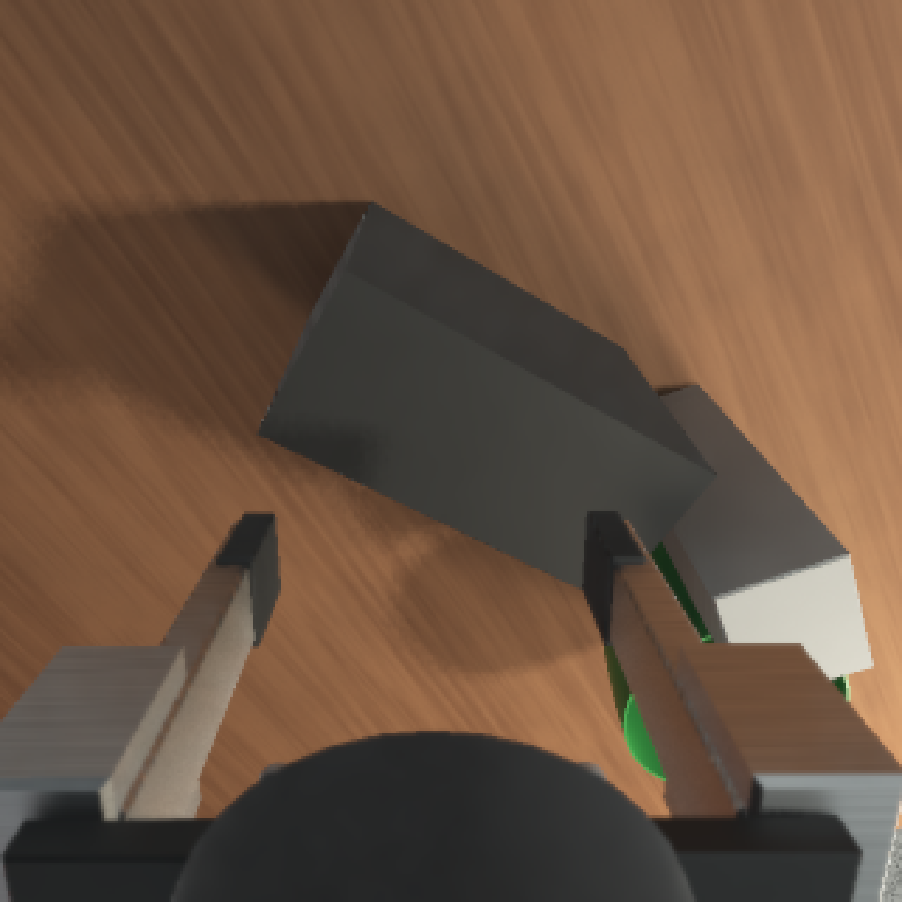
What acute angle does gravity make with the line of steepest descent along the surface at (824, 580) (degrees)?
89 degrees
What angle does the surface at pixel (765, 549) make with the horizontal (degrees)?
90 degrees
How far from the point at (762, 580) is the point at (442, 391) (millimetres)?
119 mm
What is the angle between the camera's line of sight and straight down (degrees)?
29 degrees
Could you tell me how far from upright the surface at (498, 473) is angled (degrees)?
90 degrees
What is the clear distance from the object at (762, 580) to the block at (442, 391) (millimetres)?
16 mm
